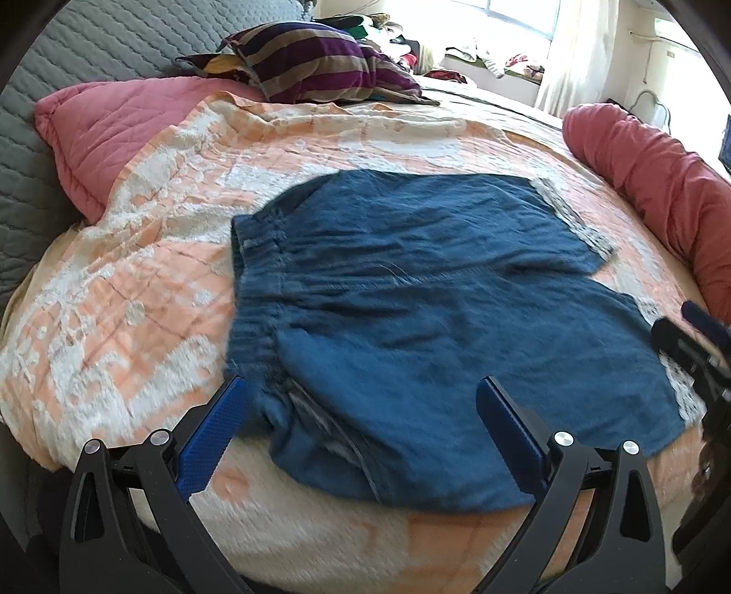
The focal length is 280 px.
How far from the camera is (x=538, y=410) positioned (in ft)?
0.518

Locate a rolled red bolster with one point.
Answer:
(654, 183)

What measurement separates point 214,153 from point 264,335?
39.6cm

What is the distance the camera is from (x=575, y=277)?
0.252 metres

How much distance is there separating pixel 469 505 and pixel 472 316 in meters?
0.137

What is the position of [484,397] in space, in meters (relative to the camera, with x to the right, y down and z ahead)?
(0.048, 0.038, 0.098)

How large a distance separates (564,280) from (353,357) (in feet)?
0.780

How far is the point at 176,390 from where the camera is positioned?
0.154m

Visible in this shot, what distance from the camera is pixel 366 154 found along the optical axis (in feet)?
1.344

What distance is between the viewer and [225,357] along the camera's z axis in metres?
0.178

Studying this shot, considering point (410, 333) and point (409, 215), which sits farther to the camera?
point (409, 215)

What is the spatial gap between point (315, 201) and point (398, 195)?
0.107m

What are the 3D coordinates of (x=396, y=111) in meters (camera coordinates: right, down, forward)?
(0.074, -0.411, 0.506)

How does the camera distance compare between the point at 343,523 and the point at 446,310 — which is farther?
the point at 446,310

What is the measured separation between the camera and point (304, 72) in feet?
1.521

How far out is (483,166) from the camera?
1.383 ft

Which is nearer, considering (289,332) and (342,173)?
(289,332)

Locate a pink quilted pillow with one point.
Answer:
[100,129]

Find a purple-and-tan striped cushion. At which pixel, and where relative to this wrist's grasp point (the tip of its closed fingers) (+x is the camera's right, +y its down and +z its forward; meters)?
(315,64), offset (-0.107, -0.574, 0.331)

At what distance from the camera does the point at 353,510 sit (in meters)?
0.123
